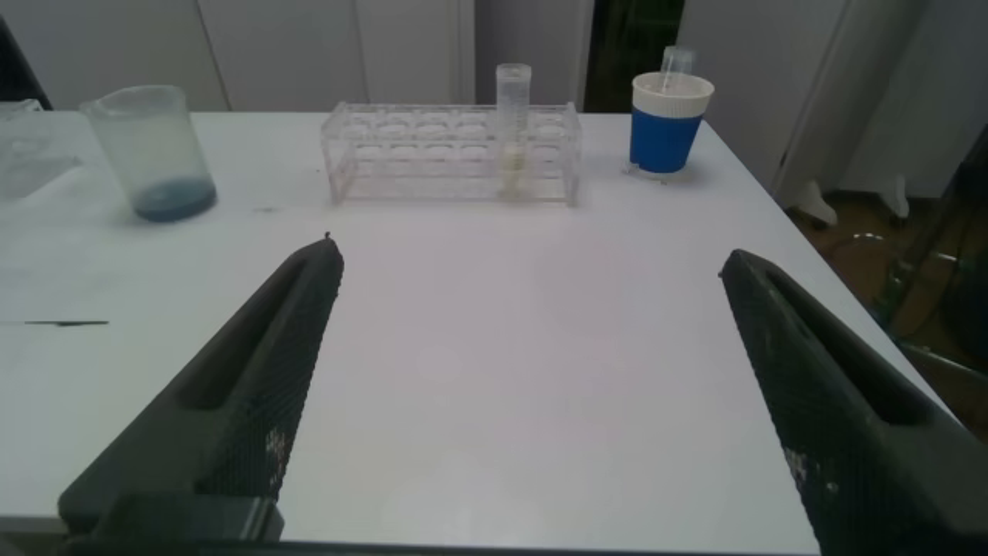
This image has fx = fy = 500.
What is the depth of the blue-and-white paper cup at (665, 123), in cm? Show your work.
Actual span ≈ 6.4 cm
Edge pixels: (631, 122), (697, 125)
Span in the image = √((697 − 631)² + (125 − 122)²) = 66 px
Distance from the camera = focal length × actual span ÷ span in the image = 500 × 6.4 ÷ 66 = 48.5 cm
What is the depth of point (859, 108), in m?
1.586
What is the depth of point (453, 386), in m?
0.312
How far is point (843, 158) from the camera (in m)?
1.714
